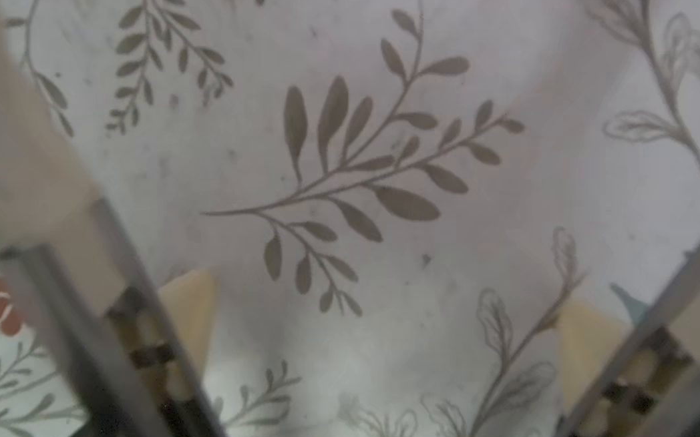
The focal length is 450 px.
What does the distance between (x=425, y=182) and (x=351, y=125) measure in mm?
19

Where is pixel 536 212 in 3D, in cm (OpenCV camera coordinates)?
(3.9, -0.2, 9.5)

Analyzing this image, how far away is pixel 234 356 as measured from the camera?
10.5cm

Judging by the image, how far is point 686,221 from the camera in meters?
0.093

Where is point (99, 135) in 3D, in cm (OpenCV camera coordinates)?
(-5.5, -1.7, 9.6)

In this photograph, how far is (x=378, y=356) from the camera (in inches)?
4.06

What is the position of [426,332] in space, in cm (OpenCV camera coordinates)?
(1.7, 2.3, 10.1)

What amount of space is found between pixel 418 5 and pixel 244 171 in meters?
0.048

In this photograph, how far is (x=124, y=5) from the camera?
0.295 ft

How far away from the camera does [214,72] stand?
0.301 feet

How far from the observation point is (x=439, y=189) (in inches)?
3.72

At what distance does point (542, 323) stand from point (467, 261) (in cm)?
2.1

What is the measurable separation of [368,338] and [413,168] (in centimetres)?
3.7

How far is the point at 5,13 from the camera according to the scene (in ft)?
0.299

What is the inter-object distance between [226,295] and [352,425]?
0.132 feet

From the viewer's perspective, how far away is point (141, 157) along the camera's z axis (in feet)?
0.316

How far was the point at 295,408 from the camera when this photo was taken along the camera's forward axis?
10.7 cm
